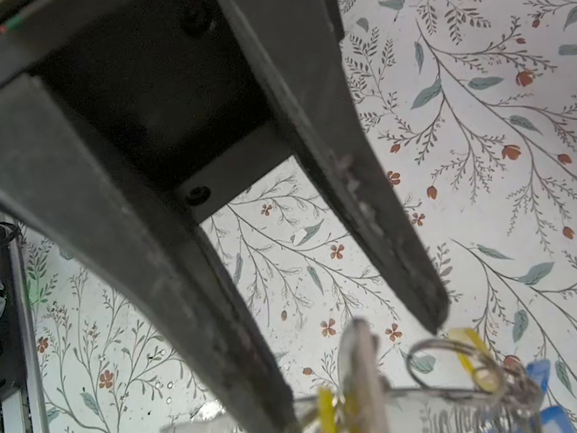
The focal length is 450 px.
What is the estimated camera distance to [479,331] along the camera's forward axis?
0.320 meters

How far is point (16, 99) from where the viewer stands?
8.5cm

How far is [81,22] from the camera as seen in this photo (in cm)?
9.0

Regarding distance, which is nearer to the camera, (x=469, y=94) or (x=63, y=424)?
(x=469, y=94)

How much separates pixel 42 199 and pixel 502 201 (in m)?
0.347

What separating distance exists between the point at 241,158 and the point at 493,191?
290 millimetres

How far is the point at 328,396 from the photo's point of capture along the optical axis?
0.094 meters

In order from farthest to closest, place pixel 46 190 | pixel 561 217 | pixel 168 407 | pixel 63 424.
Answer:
pixel 63 424 → pixel 168 407 → pixel 561 217 → pixel 46 190

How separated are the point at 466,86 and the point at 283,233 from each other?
0.715 ft

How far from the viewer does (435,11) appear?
18.01 inches

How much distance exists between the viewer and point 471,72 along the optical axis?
1.350 ft

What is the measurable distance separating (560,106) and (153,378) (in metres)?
0.422

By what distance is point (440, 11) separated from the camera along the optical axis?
455 mm

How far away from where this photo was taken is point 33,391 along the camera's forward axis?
1.496ft

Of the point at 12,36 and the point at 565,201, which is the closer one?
the point at 12,36

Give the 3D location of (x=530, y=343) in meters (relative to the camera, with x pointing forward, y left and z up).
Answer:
(0.303, -0.175, -0.086)

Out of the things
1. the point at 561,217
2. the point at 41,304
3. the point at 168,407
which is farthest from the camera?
the point at 41,304

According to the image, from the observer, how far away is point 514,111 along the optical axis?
378mm

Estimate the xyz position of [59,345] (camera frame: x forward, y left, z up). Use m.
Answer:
(0.470, 0.222, -0.119)

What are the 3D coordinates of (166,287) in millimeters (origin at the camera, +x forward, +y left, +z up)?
(80, 20, -11)

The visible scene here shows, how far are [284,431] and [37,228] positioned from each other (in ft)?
0.178

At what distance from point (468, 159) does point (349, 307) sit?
0.160 m

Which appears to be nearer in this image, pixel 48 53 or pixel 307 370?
pixel 48 53
